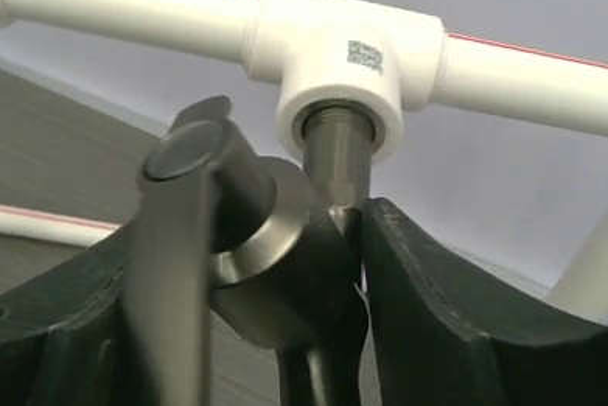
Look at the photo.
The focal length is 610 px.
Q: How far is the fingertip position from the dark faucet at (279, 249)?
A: Around 3.9 cm.
